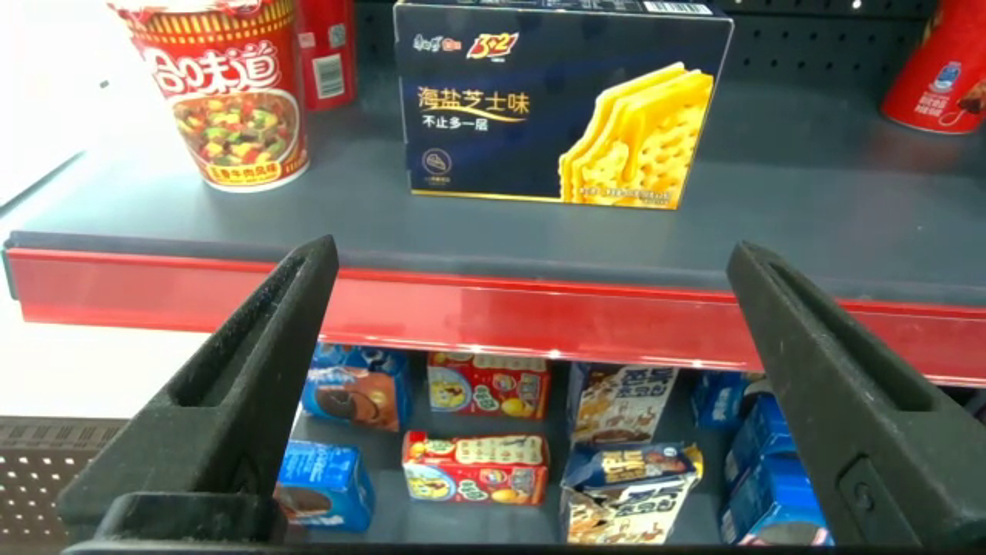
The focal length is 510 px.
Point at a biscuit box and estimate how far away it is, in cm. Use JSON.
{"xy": [558, 100], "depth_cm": 24.6}
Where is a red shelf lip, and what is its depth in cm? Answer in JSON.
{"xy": [524, 315], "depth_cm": 24.0}
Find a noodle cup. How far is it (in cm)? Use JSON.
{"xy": [224, 93], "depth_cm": 25.1}
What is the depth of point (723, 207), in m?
0.283
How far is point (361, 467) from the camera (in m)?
0.508
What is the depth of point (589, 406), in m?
0.549
